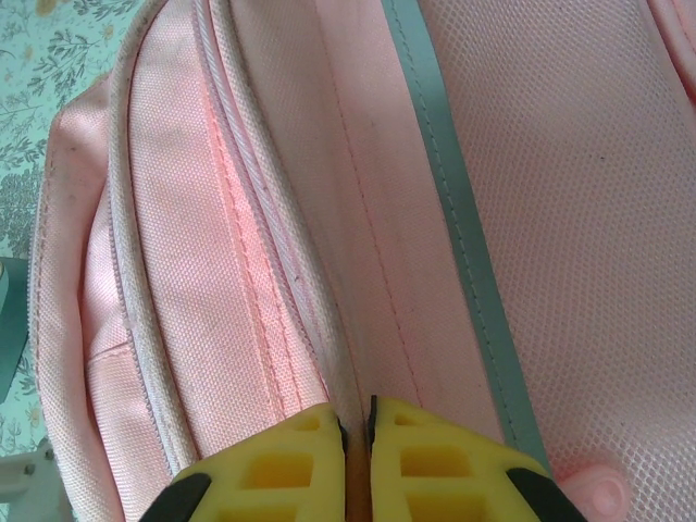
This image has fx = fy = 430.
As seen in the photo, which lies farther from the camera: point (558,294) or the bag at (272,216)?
point (558,294)
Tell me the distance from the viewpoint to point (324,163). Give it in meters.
0.102
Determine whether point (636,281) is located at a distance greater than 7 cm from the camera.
Yes.
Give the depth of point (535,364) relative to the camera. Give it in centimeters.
11.2
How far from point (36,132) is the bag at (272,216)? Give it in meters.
0.539
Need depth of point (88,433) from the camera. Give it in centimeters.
12.4
